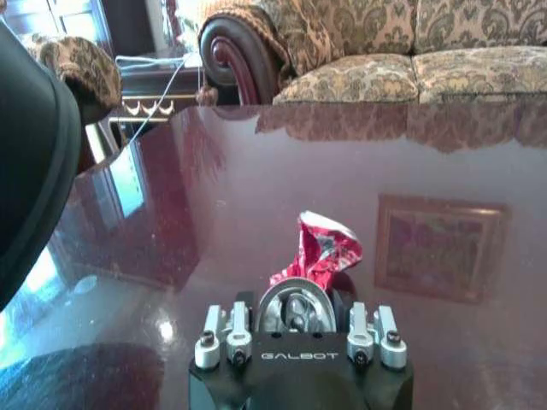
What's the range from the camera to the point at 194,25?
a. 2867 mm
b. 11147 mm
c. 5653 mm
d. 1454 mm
d. 1454 mm
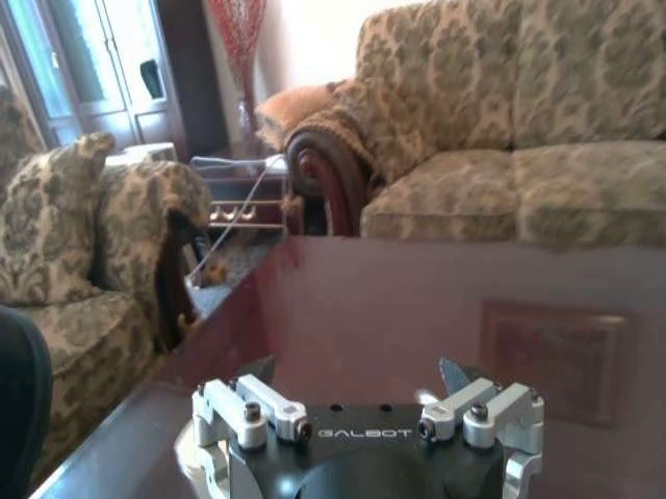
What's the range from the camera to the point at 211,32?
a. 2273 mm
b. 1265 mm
a. 2273 mm
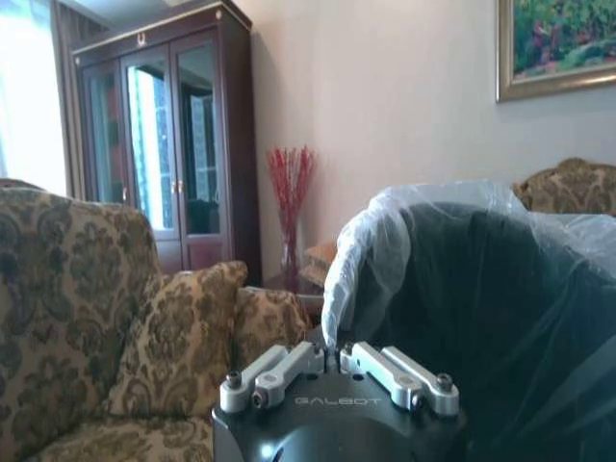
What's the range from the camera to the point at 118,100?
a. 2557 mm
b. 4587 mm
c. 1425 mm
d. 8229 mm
a. 2557 mm
